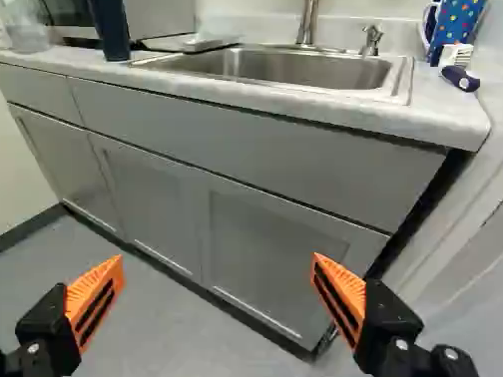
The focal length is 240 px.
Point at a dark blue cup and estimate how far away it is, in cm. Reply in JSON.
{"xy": [108, 19], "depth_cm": 56.7}
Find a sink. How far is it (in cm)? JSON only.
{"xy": [306, 68], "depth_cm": 73.4}
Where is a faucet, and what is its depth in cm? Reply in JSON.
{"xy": [311, 1], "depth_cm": 66.2}
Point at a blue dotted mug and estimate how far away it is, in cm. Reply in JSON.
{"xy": [458, 21], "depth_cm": 50.5}
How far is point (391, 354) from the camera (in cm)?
10.0
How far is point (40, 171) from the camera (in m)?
1.214
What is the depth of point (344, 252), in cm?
49.7
